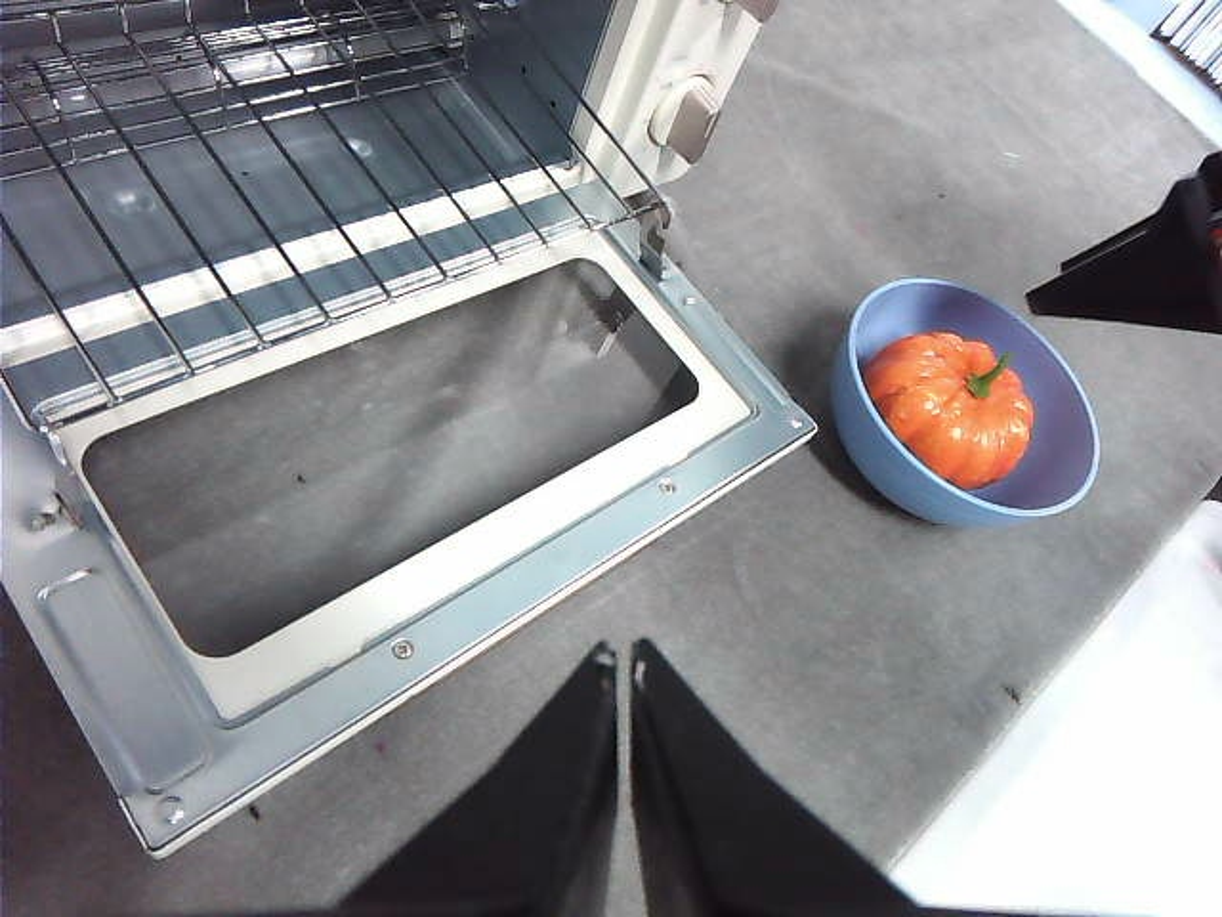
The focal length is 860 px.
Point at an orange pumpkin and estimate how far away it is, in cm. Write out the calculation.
Pixel: (957, 405)
Edges: (898, 340), (1018, 460)
Size in pixels = √((1018 − 898)² + (460 − 340)²) = 170 px
Real size ≈ 8.1 cm
Depth = focal length × real size ÷ size in pixels = 860 × 8.1 ÷ 170 = 41.0 cm
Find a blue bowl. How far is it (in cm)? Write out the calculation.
Pixel: (1054, 476)
Edges: (839, 351), (1095, 479)
Size in pixels = √((1095 − 839)² + (479 − 351)²) = 286 px
Real size ≈ 13.0 cm
Depth = focal length × real size ÷ size in pixels = 860 × 13.0 ÷ 286 = 39.1 cm
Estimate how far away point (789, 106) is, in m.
0.59
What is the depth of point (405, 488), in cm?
35.2
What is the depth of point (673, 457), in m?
0.36
